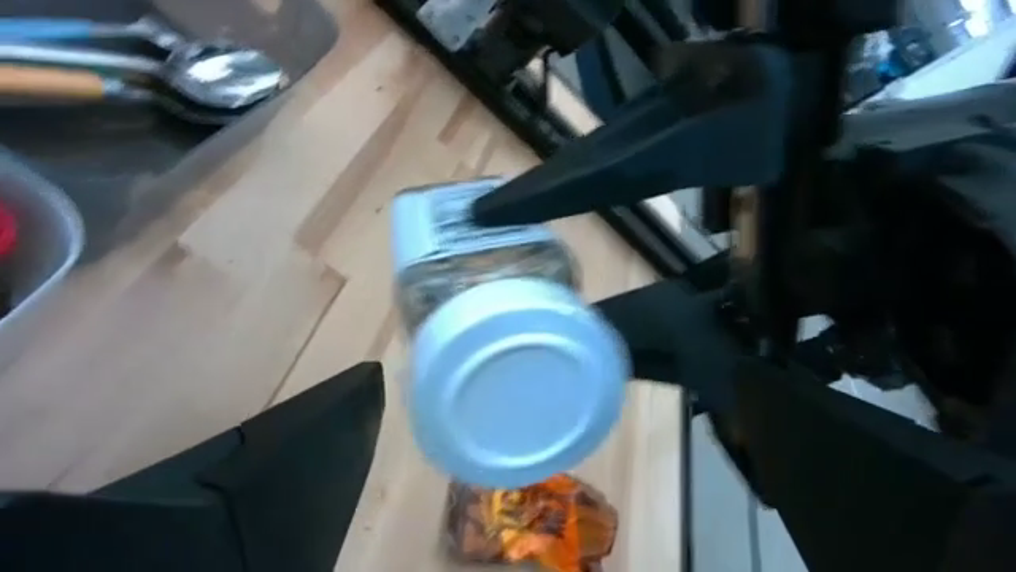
How long is the jar physically? Tell me briefly. Looks like 0.061 m.
How far away from the viewer does the jar sit? Answer in a sentence. The depth is 0.100 m.
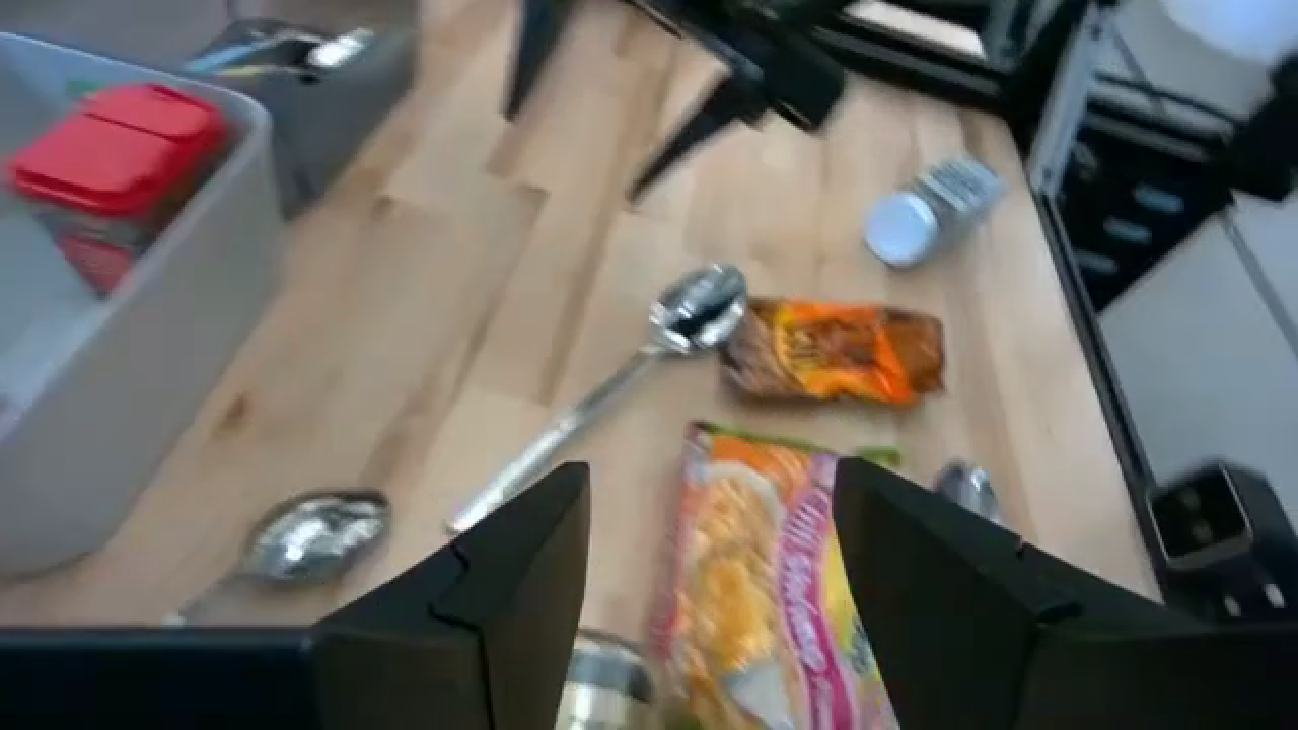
How far away from the viewer does the light grey bin sit? Answer in a sentence. The depth is 0.210 m.
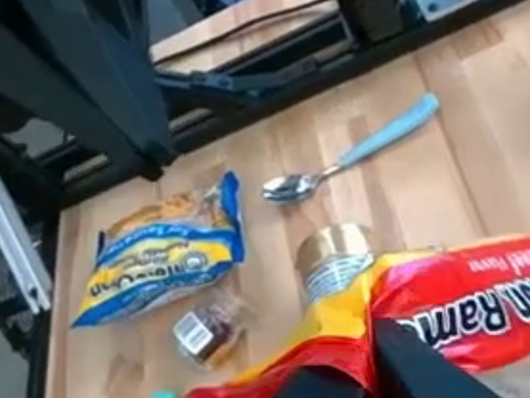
How far away from the viewer does the packet located at (171, 247) sit? Answer in a sentence. The depth is 0.487 m.
